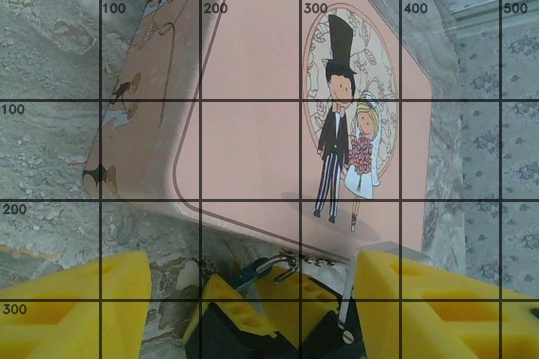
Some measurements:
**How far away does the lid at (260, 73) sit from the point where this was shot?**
17.5 centimeters.

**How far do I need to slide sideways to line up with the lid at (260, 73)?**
Right 0.4 centimeters.

